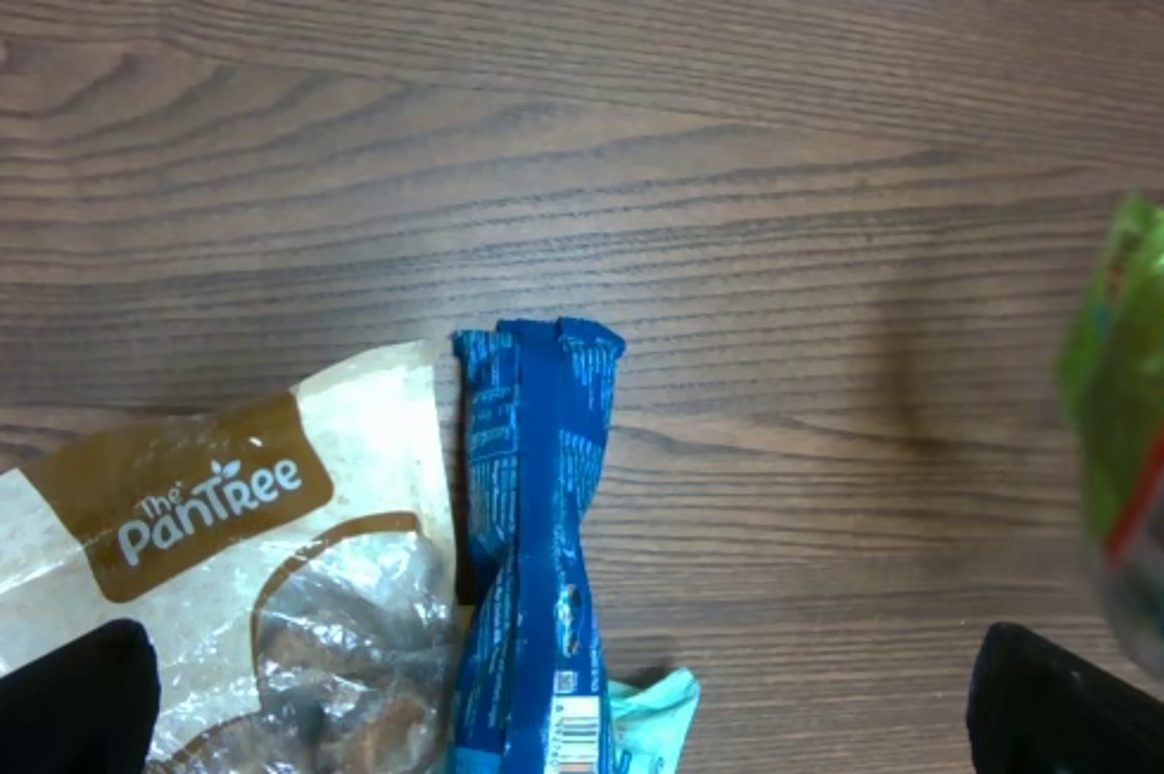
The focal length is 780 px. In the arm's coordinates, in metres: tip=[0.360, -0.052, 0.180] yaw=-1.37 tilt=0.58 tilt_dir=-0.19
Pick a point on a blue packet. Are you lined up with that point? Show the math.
Blue packet: at (530, 749)
Going straight down, the gripper lands at: (426, 535)
Error right in the image ≈ 0.026 m
Error up in the image ≈ -0.054 m
Image right, in the arm's axes = (cos(yaw), sin(yaw)) = (cos(-1.37), sin(-1.37)) = (0.199, -0.980)
Image up, in the arm's axes = (-sin(yaw), cos(yaw)) = (0.980, 0.199)
Move = error right × image right + error up × image up = 0.026 × (0.199, -0.980) + (-0.054) × (0.980, 0.199) = (-0.048, -0.036) m
Goal = tip + move = (0.360, -0.052) + (-0.048, -0.036) = (0.312, -0.088) m
Distance to move = √((-0.048)² + (-0.036)²) = 0.060 m
Lined up (within 0.02 m)? 0.060 ≥ 0.02, so no
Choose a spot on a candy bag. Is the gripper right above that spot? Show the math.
Candy bag: at (241, 525)
Going straight down, the gripper lands at: (426, 535)
Error right in the image ≈ -0.055 m
Error up in the image ≈ 0.004 m
Image right, in the arm's axes = (cos(yaw), sin(yaw)) = (cos(-1.37), sin(-1.37)) = (0.199, -0.980)
Image up, in the arm's axes = (-sin(yaw), cos(yaw)) = (0.980, 0.199)
Move = error right × image right + error up × image up = -0.055 × (0.199, -0.980) + 0.004 × (0.980, 0.199) = (-0.007, 0.055) m
Goal = tip + move = (0.360, -0.052) + (-0.007, 0.055) = (0.353, 0.003) m
Distance to move = √((-0.007)² + 0.055²) = 0.055 m
Lined up (within 0.02 m)? 0.055 ≥ 0.02, so no
